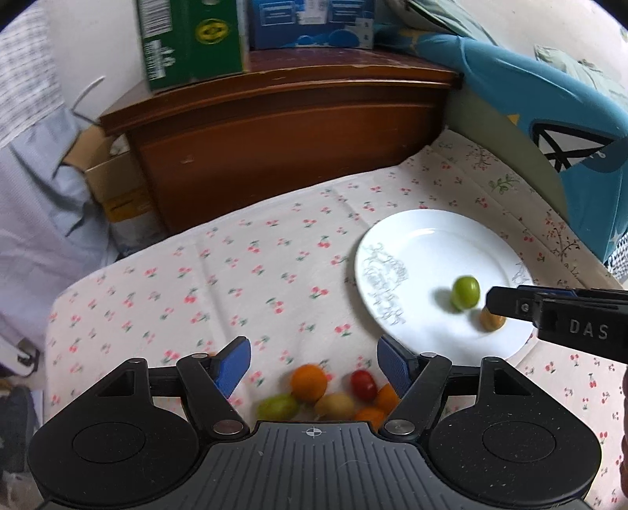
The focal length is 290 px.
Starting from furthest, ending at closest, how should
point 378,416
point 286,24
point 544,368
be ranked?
point 286,24
point 544,368
point 378,416

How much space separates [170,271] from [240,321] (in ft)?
0.36

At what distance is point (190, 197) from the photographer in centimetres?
37.6

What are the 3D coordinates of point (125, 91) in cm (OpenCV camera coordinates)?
(-47.5, -44.8, 51.6)

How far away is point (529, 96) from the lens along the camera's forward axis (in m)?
0.23

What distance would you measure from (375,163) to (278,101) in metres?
0.18

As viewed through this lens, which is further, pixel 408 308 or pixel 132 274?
pixel 132 274

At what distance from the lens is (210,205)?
1.306 ft

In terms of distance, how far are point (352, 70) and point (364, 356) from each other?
32.1 centimetres

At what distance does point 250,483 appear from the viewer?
0.04 metres

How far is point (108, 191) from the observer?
1.410 feet

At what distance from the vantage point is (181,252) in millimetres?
316

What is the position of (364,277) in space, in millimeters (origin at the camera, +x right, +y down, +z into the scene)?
(47, 6, 277)

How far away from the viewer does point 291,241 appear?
12.83 inches

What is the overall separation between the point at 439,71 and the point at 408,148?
141 millimetres

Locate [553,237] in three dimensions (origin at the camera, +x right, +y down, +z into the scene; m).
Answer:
(0.289, -0.040, 0.265)

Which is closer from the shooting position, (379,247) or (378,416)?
(378,416)

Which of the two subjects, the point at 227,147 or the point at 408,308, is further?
the point at 227,147

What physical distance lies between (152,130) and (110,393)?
32.9 cm

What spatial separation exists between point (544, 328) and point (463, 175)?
318 millimetres

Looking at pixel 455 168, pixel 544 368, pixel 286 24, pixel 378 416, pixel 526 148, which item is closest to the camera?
pixel 378 416

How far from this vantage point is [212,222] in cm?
34.6

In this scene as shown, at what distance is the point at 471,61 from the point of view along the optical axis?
0.960ft
